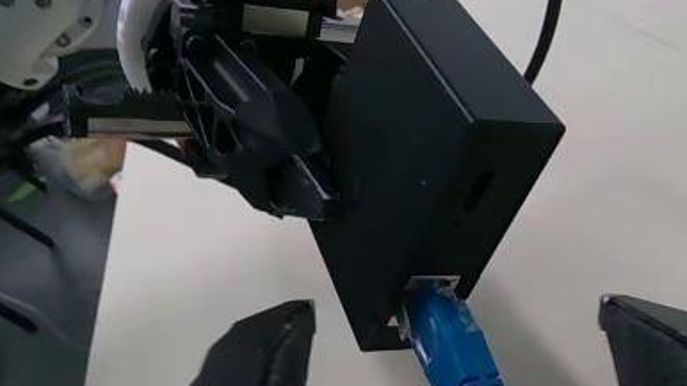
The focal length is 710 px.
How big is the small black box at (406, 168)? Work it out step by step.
True size ≈ 6.0 cm
Edges: (336, 288), (485, 35)
Apparent size = √((485 − 336)² + (288 − 35)²) = 294 px
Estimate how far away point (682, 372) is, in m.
0.076
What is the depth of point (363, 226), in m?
0.144
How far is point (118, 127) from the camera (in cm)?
18.5
